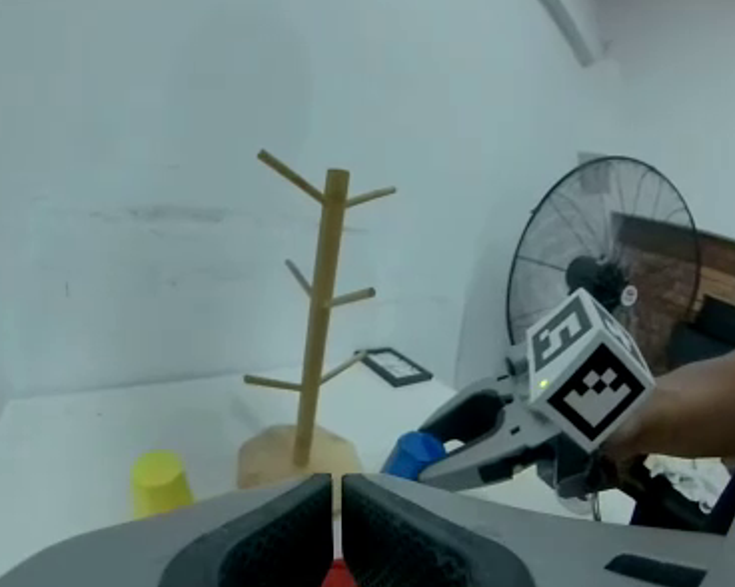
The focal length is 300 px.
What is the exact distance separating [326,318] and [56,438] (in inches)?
15.77

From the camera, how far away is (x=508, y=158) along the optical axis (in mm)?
916

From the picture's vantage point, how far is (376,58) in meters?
0.55

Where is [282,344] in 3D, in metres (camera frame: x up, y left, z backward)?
(-0.101, 0.169, -0.578)

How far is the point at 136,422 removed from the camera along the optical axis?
12.94 inches

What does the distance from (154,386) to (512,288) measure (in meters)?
0.88

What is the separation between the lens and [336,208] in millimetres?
269

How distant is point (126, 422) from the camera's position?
322 millimetres

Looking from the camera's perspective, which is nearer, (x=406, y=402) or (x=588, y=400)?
(x=588, y=400)

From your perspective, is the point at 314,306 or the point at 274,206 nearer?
the point at 314,306

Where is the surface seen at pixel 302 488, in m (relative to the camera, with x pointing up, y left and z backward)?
(-0.067, 0.021, -0.089)

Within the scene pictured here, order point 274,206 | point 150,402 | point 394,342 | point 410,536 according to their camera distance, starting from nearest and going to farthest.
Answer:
point 410,536
point 150,402
point 274,206
point 394,342

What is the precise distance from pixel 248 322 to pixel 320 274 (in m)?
0.31

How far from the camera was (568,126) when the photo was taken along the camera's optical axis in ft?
3.87

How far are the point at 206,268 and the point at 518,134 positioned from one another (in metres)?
1.03

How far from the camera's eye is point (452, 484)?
21.4cm

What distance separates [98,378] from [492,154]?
109.4 centimetres

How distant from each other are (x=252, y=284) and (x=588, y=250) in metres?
1.01

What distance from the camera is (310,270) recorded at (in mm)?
581

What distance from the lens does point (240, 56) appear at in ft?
1.32

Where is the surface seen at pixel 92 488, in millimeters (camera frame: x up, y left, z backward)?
(-209, 297, -207)

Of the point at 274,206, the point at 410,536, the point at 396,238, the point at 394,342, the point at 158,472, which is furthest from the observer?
the point at 394,342

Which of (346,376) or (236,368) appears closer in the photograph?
(236,368)
